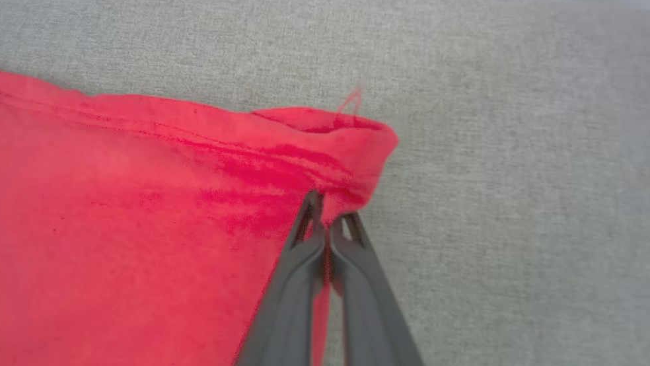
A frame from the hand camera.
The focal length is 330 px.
What's the spatial distance between the spot at pixel (113, 135) and the spot at pixel (261, 74)? Use millimetres. Roughly is fine. Reply in plain English. Roughly 82 mm in a straight line.
What's the spatial distance between the spot at pixel (61, 98) and the spot at pixel (137, 261)? Use millimetres. Roughly is fine. Reply in plain English. Roughly 97 mm in a straight line.
What's the spatial distance between the spot at pixel (176, 287) and the spot at pixel (203, 247)? Use millimetres. Roughly is fine. Reply in plain English. Roughly 22 mm in a straight line.
